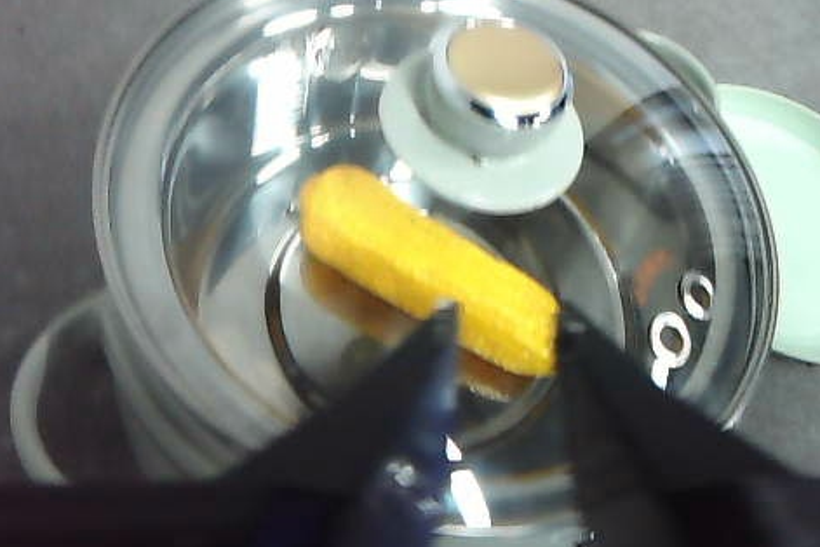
**Question:** Should an alarm that triggers when the lid at [260, 87] is left of the gripper in the camera view stay silent?
**Answer:** no

**Question:** If fog creeps into the image from the top edge, which of the corn at [361, 229] or the lid at [260, 87] is swallowed first?
**Answer:** the lid

